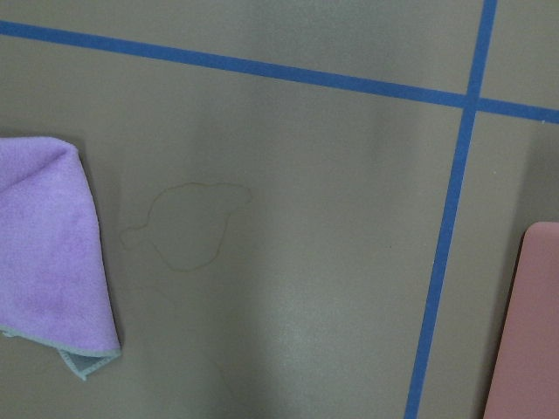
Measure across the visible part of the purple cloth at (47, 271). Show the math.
True span ≈ 17.1 cm
Opposite edges: (24, 138), (63, 359)
Span in the image = √((63 − 24)² + (359 − 138)²) = 224 px
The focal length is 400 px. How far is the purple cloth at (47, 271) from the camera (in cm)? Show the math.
Depth = focal length × true span / span in the image = 400 × 17.1 / 224 = 30.5 cm
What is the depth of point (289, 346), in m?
0.316
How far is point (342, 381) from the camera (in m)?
0.318
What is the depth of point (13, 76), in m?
0.305
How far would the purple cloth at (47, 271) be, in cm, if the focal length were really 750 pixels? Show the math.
Depth = focal length × true span / span in the image = 750 × 17.1 / 224 = 57.3 cm
